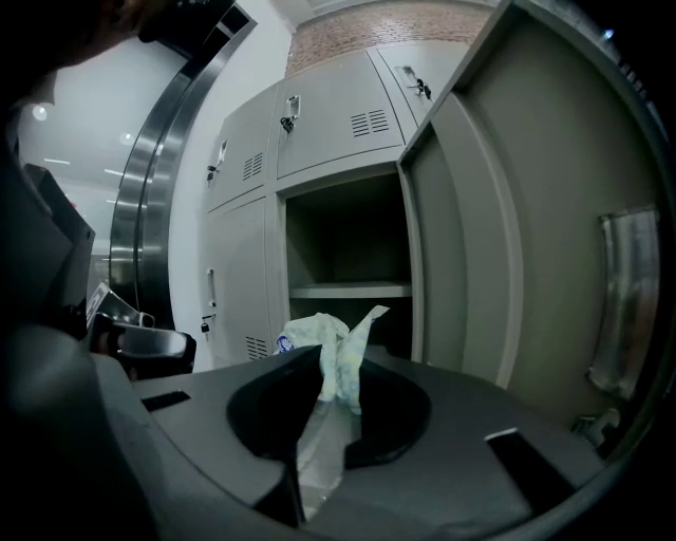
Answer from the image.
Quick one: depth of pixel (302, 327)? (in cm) Approximately 14 cm.
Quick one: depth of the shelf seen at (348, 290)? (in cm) Approximately 32 cm.
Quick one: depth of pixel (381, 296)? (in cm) Approximately 29 cm.
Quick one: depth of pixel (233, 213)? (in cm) Approximately 36 cm.
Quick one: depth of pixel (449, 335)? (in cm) Approximately 16 cm.
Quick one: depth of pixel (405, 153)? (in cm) Approximately 20 cm.
